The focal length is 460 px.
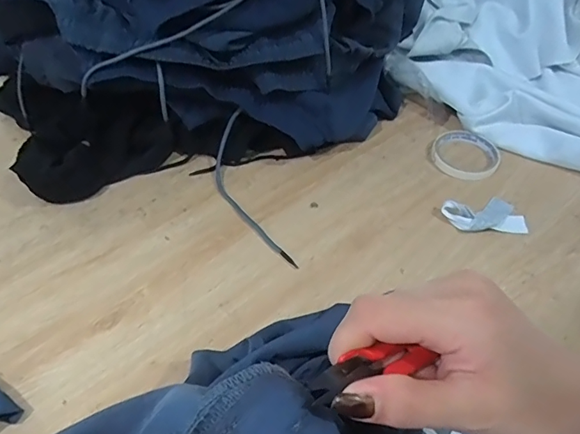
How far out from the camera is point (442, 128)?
2.238ft

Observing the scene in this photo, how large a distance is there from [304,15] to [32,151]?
0.347 metres

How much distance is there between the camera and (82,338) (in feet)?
1.474

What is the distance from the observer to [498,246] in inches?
21.20

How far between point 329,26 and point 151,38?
20.3 cm

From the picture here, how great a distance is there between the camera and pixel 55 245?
0.521m

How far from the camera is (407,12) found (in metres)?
0.679

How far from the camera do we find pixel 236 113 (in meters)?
0.586

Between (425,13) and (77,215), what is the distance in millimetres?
575

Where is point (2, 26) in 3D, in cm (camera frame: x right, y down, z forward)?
(-34.7, -23.1, 56.2)

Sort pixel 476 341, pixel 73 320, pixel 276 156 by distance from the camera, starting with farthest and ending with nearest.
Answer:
pixel 276 156 → pixel 73 320 → pixel 476 341

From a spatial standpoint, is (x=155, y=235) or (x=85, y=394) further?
(x=155, y=235)

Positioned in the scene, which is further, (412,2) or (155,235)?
(412,2)

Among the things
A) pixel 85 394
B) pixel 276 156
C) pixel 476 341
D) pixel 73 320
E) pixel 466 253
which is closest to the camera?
pixel 476 341

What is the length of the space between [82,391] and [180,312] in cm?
11.0

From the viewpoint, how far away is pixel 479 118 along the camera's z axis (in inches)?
25.63

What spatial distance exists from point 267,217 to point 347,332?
0.366 m

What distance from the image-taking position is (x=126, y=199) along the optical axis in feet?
1.870

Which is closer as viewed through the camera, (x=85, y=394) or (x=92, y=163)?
(x=85, y=394)

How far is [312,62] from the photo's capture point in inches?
21.99

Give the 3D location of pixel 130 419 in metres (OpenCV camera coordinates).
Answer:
(-0.077, 0.098, 0.225)

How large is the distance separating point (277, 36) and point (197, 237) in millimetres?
252

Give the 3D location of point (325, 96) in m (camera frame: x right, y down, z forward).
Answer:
(0.045, -0.150, 0.578)
